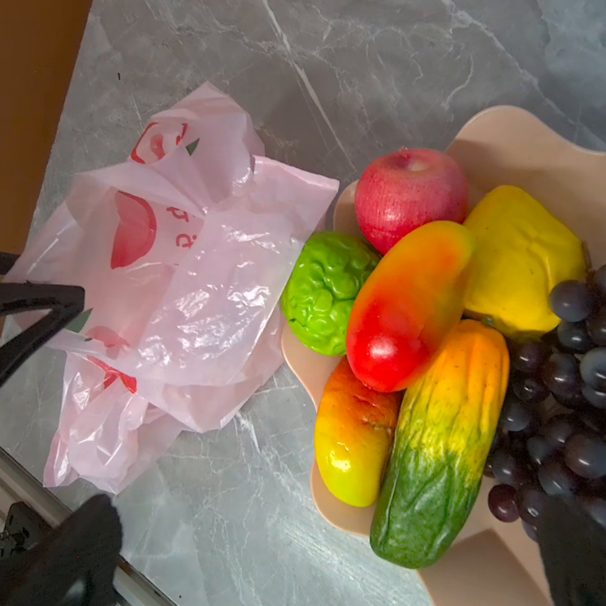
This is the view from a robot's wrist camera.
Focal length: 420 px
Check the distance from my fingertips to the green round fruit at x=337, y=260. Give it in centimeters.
About 14.0 cm from the green round fruit at x=337, y=260.

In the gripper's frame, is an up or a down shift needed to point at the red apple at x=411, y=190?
To aim directly at the red apple at x=411, y=190, the end effector must shift, in its own frame, up.

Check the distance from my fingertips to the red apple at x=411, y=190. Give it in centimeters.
About 15.4 cm from the red apple at x=411, y=190.

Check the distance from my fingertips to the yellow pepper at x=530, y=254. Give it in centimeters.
About 15.6 cm from the yellow pepper at x=530, y=254.

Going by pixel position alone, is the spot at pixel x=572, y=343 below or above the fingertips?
The spot at pixel x=572, y=343 appears above the fingertips in the 2D image.

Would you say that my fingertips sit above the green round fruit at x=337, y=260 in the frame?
No.

